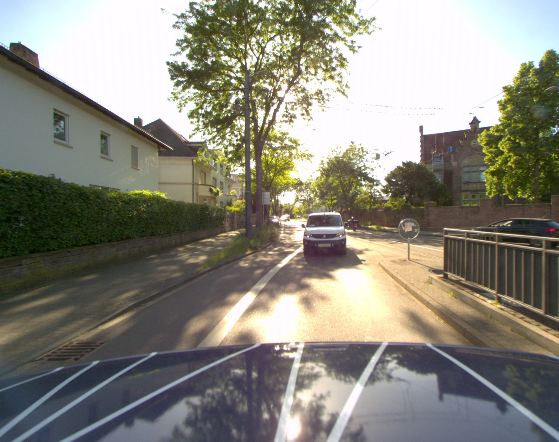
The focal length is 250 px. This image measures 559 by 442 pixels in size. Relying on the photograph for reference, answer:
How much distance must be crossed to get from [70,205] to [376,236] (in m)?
18.4

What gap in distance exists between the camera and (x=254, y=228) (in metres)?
16.9

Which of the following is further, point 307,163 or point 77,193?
point 307,163

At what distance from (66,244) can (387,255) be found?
33.3ft

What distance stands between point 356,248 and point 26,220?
1133 cm

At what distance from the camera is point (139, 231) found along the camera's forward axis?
917cm

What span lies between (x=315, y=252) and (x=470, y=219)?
1709cm

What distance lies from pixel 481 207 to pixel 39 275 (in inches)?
978

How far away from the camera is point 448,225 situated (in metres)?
20.4

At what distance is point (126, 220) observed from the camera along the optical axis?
323 inches

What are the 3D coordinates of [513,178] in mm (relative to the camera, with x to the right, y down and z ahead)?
(23503, -4268, 22453)

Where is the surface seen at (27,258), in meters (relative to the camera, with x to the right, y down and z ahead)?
(-5.04, 0.74, 5.50)

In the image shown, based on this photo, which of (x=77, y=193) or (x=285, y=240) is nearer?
(x=77, y=193)

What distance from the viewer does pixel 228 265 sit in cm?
886

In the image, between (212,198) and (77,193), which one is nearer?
(77,193)

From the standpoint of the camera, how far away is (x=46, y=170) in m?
11.4

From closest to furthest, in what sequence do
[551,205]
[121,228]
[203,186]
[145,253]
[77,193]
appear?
1. [77,193]
2. [121,228]
3. [145,253]
4. [551,205]
5. [203,186]

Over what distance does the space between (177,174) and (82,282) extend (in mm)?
24300

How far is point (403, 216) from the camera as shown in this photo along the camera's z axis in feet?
88.0

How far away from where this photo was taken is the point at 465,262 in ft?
12.3

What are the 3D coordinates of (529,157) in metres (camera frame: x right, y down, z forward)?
(25.52, -6.49, 22.65)

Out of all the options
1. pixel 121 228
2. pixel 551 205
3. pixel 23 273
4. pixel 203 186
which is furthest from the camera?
pixel 203 186

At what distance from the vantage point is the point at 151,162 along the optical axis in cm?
1916
